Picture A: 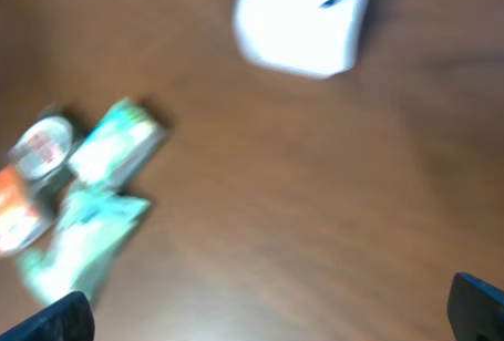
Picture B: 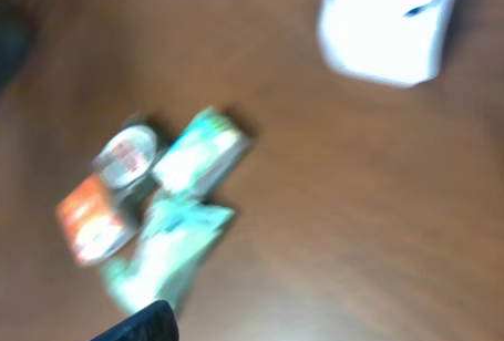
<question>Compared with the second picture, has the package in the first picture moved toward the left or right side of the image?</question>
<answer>Left</answer>
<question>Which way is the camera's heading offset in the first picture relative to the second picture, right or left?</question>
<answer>Right</answer>
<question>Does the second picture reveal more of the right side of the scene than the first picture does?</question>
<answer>No</answer>
